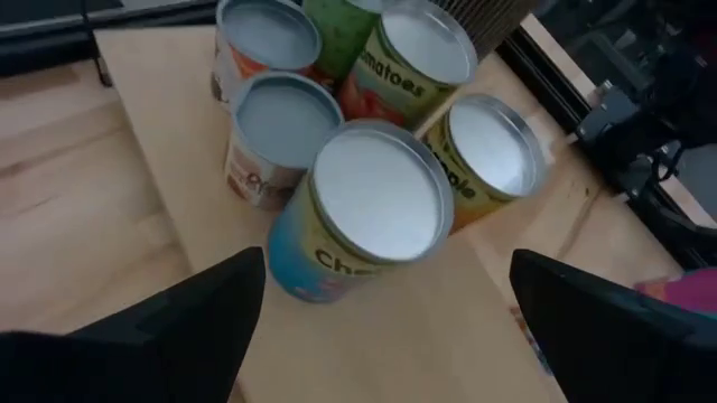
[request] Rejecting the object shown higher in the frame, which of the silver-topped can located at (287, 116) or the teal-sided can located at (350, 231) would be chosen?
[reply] the teal-sided can
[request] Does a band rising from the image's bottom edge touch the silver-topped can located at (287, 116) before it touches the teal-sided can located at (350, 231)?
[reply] no
